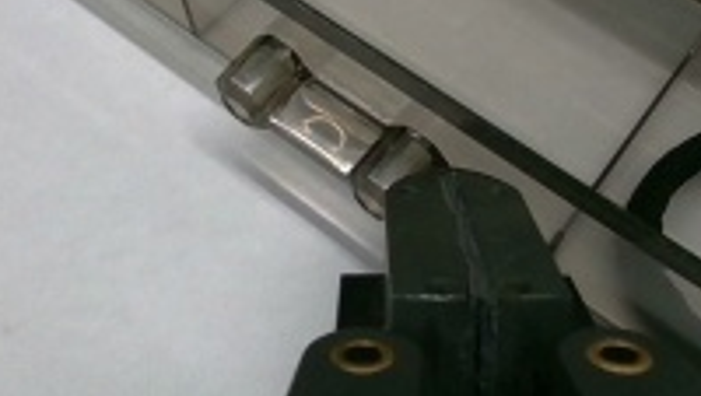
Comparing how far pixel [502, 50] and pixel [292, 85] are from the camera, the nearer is pixel [292, 85].
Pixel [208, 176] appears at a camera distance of 0.124 metres.
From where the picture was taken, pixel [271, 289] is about 0.116 metres away.
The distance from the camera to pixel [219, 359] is 0.111 metres.
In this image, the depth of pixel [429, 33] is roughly 0.137 metres.
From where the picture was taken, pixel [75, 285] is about 0.116 metres away.
